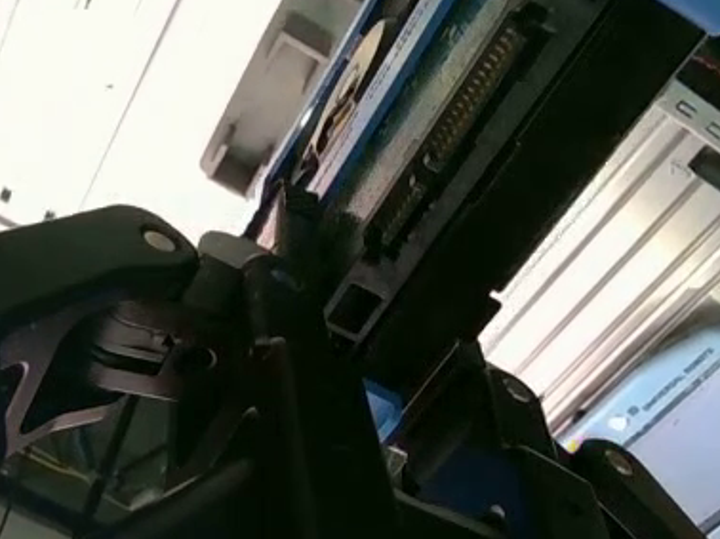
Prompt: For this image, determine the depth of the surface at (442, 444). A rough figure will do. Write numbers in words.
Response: One hundred twenty-seven millimetres.

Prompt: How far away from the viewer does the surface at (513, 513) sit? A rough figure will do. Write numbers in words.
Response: One hundred one millimetres.

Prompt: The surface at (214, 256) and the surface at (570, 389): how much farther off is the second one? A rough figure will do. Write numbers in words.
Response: Six hundred eight millimetres.

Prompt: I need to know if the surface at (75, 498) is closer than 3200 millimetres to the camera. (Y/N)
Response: Y.

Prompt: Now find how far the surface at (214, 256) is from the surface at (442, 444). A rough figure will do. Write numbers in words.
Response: Fifty millimetres.

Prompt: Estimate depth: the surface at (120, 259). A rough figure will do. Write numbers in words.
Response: One hundred two millimetres.

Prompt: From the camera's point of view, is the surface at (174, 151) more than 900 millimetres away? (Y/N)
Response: N.

